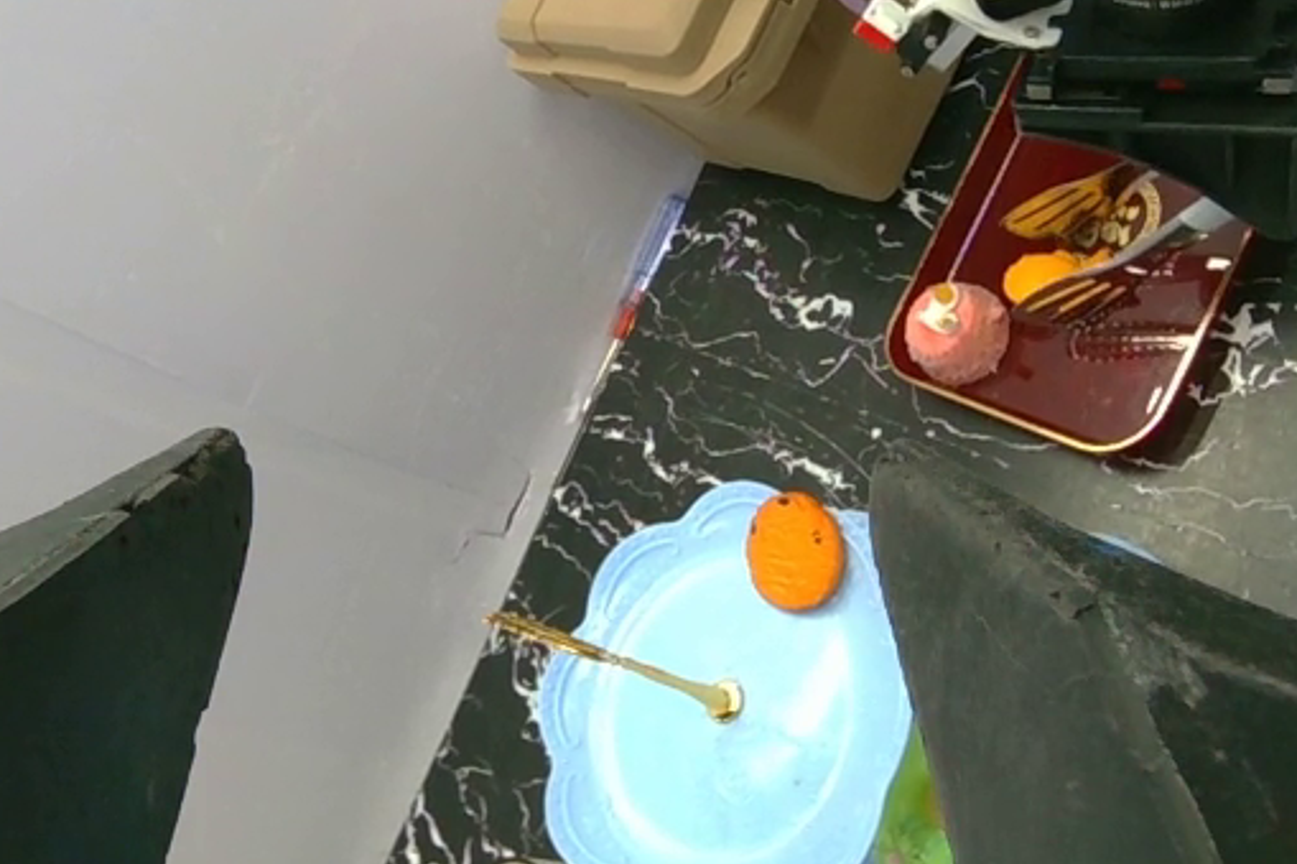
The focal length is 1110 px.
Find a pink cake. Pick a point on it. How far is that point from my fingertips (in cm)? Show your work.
Where the fingertips would meet: at (556, 450), depth ≈ 14.9 cm
Pink cake: at (956, 314), depth ≈ 58.0 cm
Forward = object depth − fingertip depth = 58.0 − 14.9 = 43.1 cm
Right of the fingertips ≈ 20.4 cm
Down from the fingertips ≈ -2.0 cm
Distance = √(forward² + right² + down²) = √(43.1² + 20.4² + (-2.0)²) = 47.7 cm
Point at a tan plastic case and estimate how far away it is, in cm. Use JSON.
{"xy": [671, 16], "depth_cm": 57.6}
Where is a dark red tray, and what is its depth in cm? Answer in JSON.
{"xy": [1084, 386], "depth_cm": 55.1}
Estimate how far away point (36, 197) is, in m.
0.656
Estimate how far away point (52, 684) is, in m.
0.093
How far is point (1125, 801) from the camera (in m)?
0.081
